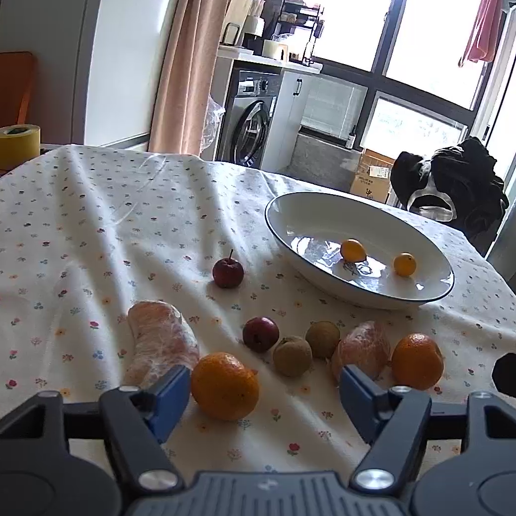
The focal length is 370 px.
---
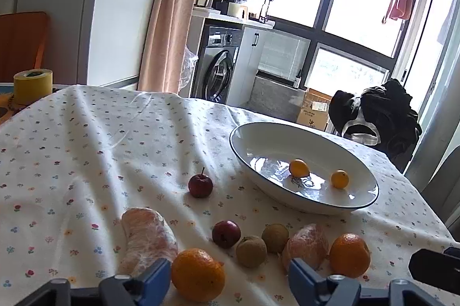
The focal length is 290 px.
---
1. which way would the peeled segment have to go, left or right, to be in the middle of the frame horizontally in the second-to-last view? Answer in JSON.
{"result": "left"}
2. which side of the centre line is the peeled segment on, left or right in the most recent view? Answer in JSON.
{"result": "right"}
